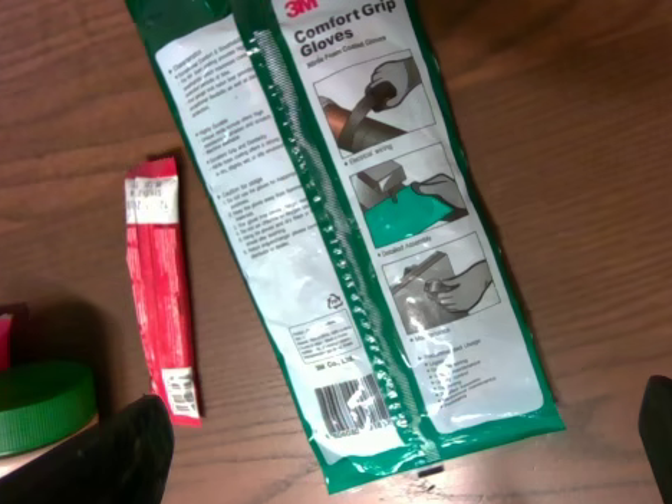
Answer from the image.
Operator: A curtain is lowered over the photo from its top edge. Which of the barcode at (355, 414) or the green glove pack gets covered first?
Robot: the green glove pack
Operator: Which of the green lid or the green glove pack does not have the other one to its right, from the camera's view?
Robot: the green glove pack
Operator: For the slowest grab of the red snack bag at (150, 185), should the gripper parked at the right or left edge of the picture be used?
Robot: right
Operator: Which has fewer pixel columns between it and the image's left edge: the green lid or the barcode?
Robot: the green lid
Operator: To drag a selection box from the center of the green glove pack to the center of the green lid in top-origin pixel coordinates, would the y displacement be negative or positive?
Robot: positive
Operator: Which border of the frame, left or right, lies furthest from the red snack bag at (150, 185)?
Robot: right
